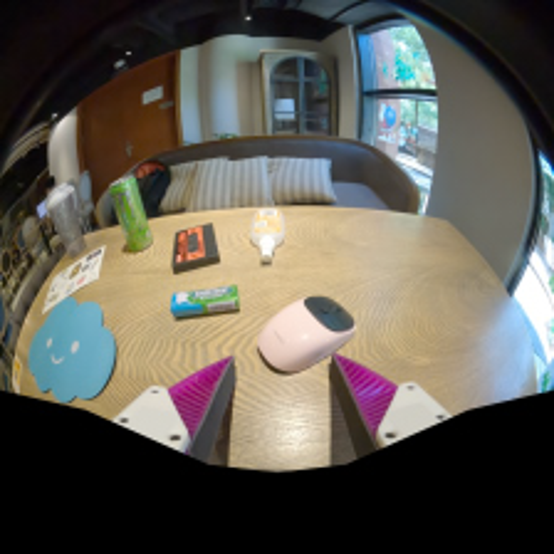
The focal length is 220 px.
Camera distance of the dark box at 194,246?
around 34 cm
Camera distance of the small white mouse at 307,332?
around 20 cm
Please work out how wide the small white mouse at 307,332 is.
around 6 cm
